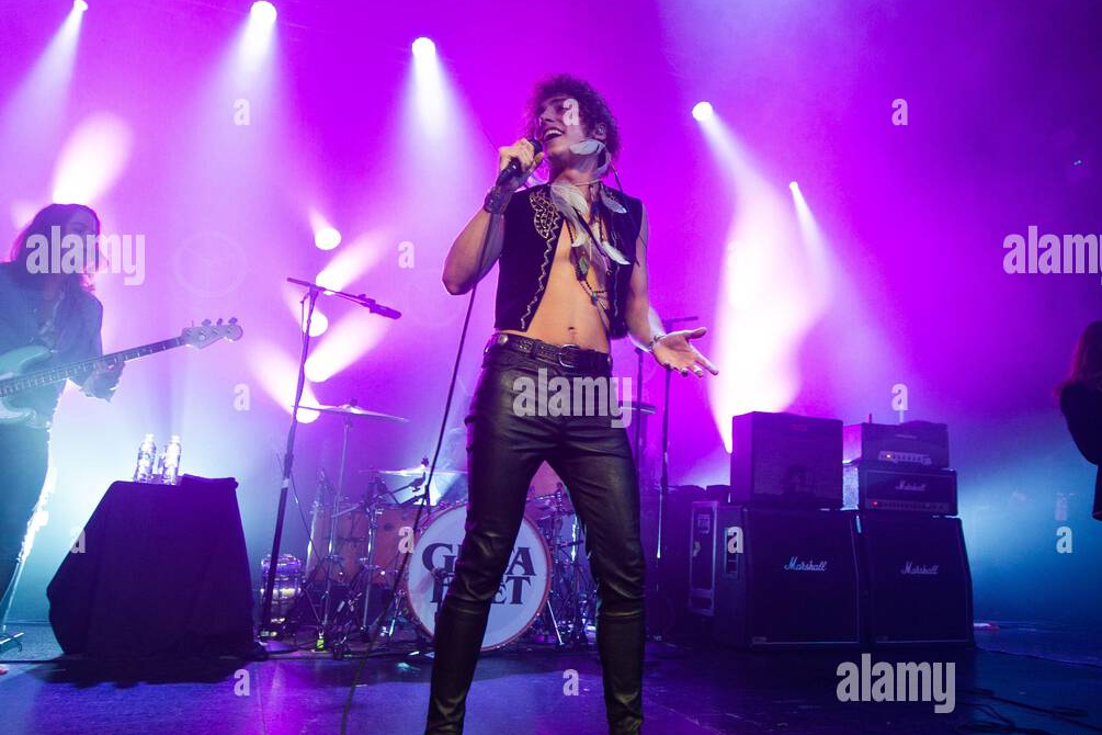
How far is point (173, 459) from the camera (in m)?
5.422
